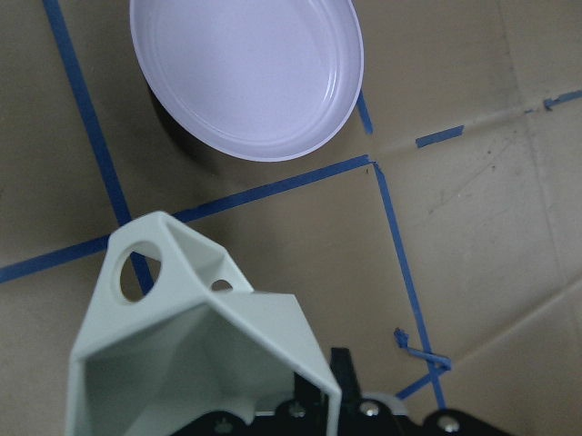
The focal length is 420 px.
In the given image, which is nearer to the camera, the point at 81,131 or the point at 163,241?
the point at 163,241

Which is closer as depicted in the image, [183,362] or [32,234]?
[183,362]

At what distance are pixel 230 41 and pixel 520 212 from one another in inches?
15.47

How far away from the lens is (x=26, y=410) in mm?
284

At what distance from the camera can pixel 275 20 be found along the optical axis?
0.37 meters

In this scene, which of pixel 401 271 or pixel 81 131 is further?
pixel 401 271

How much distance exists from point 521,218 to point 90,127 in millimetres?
478

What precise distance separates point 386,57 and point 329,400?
0.38 metres

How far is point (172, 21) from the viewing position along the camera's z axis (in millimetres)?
323

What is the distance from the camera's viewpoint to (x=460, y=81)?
470 mm

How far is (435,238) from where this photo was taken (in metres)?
0.45

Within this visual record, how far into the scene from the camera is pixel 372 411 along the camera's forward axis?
0.366ft

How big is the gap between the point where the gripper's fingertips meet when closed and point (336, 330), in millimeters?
239

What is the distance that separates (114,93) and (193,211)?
0.10m

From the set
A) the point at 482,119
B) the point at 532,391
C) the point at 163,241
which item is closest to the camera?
the point at 163,241

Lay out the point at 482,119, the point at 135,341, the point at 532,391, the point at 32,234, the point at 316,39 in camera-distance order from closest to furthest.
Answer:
the point at 135,341 < the point at 32,234 < the point at 316,39 < the point at 482,119 < the point at 532,391

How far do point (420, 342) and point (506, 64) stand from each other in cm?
34.6

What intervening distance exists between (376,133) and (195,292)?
325mm

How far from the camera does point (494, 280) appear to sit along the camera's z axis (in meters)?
0.49

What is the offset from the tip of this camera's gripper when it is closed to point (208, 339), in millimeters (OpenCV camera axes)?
(-47, -9, 9)

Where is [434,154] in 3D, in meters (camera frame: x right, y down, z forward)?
(0.149, -0.067, 0.451)

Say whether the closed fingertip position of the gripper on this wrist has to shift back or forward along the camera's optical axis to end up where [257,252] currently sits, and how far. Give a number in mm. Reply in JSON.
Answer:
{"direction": "forward", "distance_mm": 199}

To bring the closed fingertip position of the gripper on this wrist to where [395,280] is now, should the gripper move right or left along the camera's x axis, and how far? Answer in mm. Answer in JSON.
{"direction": "right", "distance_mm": 89}

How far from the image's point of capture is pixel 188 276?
139 mm

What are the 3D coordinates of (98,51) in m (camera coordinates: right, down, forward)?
(-0.143, -0.121, 0.305)

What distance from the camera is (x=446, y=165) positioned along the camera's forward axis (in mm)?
458

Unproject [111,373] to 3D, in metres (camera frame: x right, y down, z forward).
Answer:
(-0.061, 0.052, 0.139)
